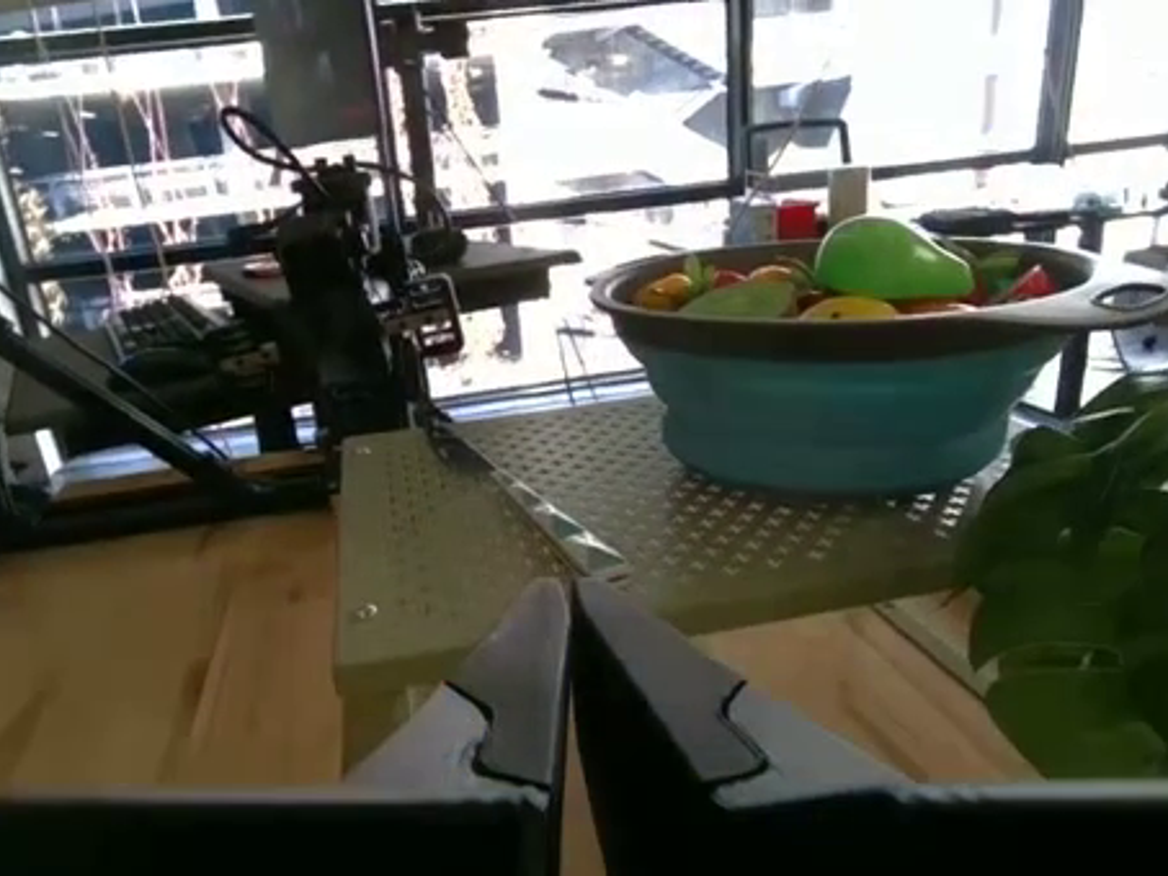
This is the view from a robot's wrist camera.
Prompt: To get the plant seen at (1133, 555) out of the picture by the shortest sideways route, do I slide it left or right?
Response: Right

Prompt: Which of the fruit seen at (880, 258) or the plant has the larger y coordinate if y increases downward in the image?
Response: The plant

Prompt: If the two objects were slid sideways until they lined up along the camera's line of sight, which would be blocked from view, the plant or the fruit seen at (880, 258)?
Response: The fruit

